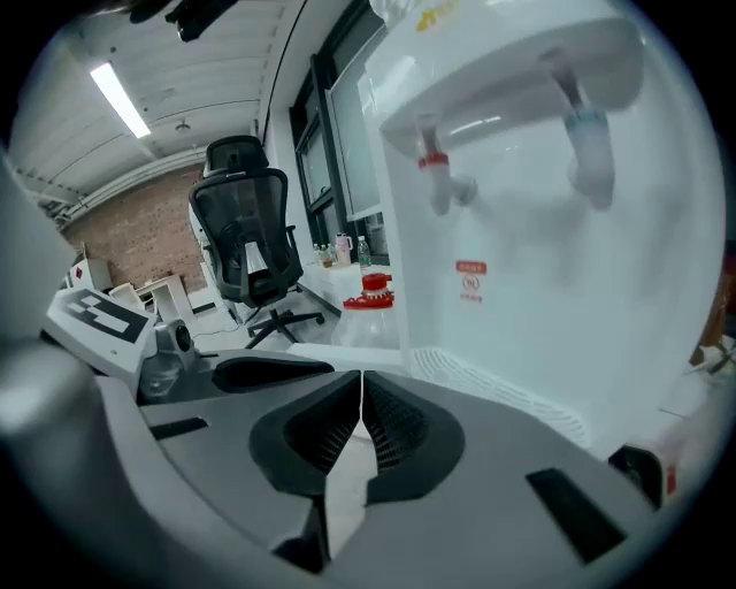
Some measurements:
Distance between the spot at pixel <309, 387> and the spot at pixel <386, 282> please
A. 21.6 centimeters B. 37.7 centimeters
B. 37.7 centimeters
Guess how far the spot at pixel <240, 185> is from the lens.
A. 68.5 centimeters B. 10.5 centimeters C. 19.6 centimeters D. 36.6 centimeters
A. 68.5 centimeters
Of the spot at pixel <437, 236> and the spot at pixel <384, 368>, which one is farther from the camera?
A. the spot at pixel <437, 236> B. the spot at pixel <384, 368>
B. the spot at pixel <384, 368>
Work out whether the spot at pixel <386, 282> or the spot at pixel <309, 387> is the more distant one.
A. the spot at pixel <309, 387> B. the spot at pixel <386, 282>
B. the spot at pixel <386, 282>
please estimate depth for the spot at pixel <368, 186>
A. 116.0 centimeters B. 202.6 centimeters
A. 116.0 centimeters
